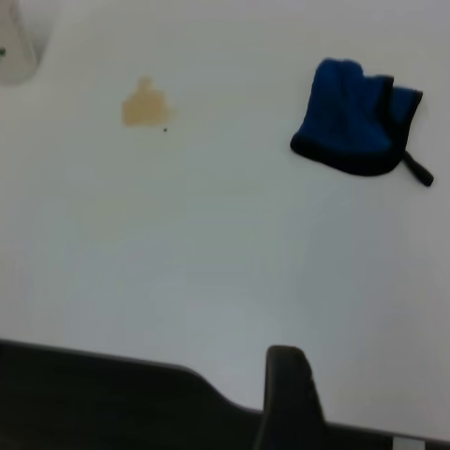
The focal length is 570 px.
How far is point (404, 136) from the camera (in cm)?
53.3
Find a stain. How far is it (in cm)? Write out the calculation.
Pixel: (144, 107)
Edges: (124, 101), (165, 101)
Span in pixels = 165 - 124 = 41 px
True span ~ 4.5 cm
Distance = focal length * true span / span in pixels = 570 * 4.5 / 41 = 62.6 cm
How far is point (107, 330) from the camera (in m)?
0.497
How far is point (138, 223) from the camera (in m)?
0.542
